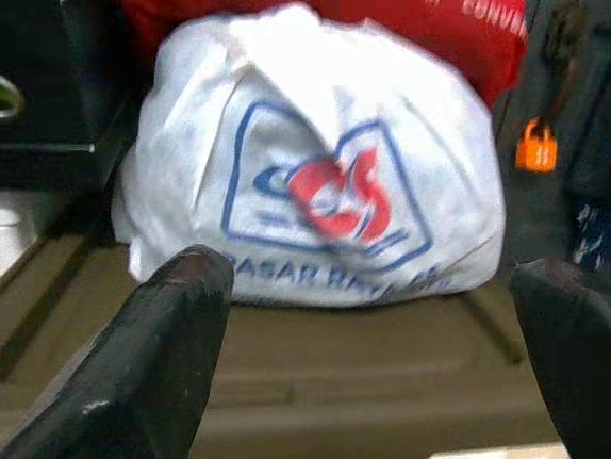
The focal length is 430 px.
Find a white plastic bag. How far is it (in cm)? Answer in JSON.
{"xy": [309, 169], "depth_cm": 28.6}
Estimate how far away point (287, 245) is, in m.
0.296
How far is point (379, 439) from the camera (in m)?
0.219
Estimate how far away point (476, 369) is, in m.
0.273
